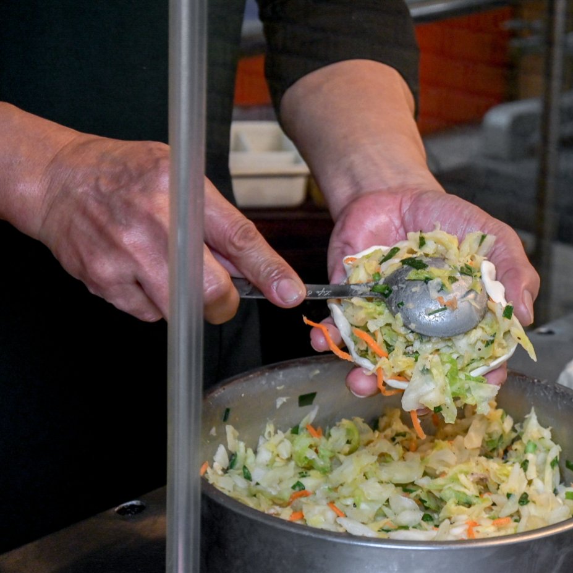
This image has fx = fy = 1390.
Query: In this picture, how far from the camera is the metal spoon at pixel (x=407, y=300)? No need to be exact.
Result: 33 inches.
